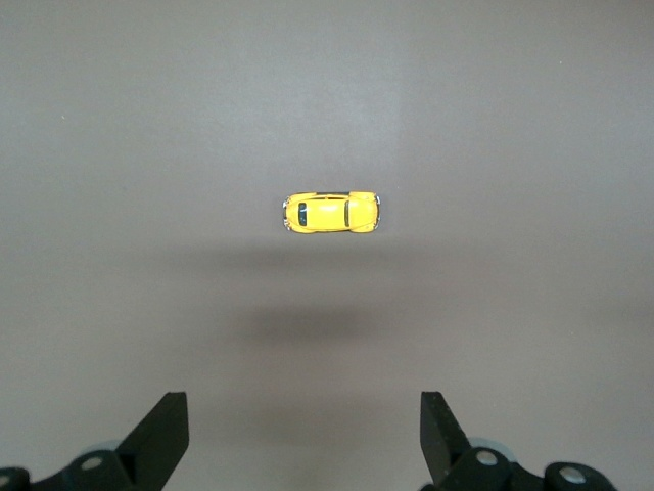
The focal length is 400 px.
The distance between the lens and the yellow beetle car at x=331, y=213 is 434 millimetres.
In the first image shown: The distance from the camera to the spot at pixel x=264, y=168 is 458 millimetres.
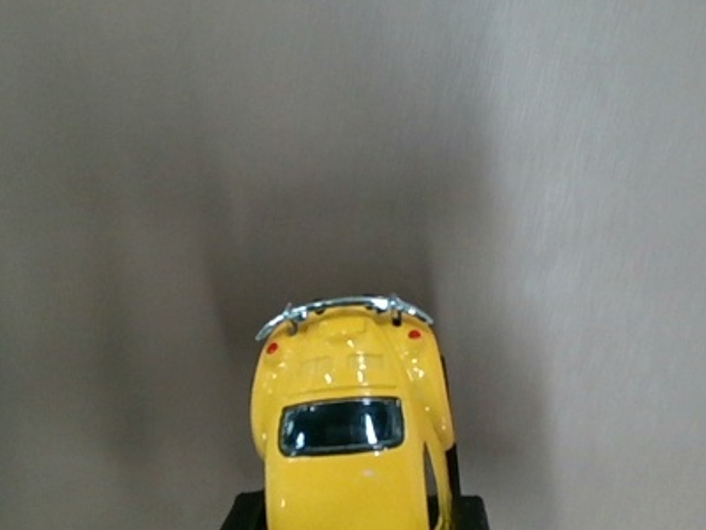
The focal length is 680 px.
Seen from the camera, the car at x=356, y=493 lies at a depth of 137 millimetres.
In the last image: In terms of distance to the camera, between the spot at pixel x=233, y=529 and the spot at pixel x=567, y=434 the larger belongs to the spot at pixel x=567, y=434.
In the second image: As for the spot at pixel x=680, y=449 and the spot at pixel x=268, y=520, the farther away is the spot at pixel x=680, y=449.
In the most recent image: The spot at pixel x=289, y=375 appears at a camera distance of 145 millimetres.
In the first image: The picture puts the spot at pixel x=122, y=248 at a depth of 465 millimetres.
